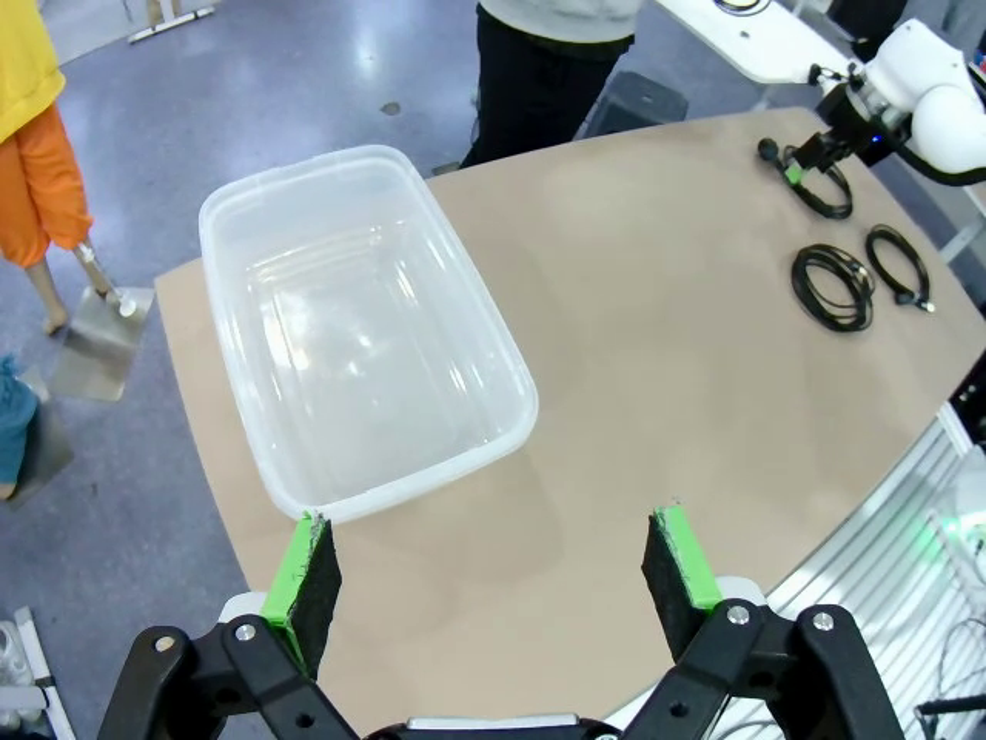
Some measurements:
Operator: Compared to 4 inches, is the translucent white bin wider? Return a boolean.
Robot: true
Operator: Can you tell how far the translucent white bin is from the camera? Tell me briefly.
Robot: About 20.3 inches.
